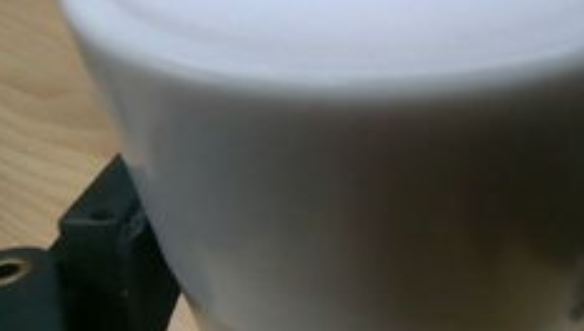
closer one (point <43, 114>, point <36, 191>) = point <36, 191>
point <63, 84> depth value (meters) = 0.234
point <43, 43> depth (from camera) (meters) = 0.260
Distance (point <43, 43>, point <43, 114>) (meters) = 0.056
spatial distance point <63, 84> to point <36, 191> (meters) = 0.062
